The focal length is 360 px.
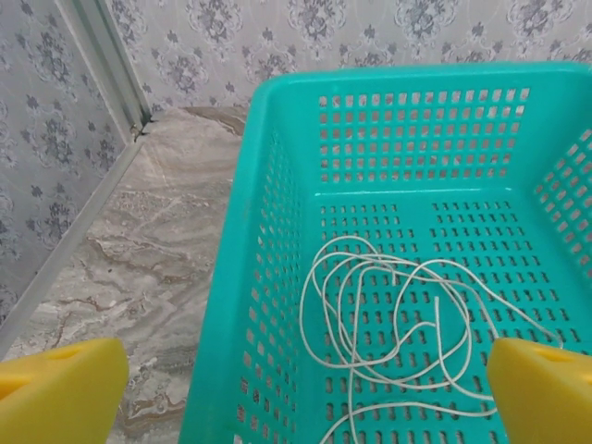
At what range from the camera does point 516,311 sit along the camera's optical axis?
0.240 m

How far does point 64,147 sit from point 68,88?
0.219 ft

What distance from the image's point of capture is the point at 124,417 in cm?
22.1

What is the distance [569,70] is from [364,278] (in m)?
0.208

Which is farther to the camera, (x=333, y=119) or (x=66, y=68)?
(x=66, y=68)

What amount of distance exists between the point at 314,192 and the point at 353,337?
0.135 meters

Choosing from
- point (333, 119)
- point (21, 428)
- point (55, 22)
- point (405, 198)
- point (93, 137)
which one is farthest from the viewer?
point (93, 137)

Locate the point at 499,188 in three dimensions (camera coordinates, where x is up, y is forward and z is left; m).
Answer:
(0.030, 0.316, -0.174)

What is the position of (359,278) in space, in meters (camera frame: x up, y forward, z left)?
(-0.041, 0.262, -0.042)

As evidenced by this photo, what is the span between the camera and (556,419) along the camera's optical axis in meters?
0.070

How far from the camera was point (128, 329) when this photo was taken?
0.261 m

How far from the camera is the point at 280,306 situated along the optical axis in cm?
21.4

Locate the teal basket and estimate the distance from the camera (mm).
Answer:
[277,231], 231 mm

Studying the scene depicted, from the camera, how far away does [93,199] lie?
0.414m

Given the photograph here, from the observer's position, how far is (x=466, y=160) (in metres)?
0.303

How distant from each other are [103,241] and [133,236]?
1.07 inches

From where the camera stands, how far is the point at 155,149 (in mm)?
413

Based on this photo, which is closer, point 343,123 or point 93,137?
point 343,123

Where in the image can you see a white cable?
(396, 324)
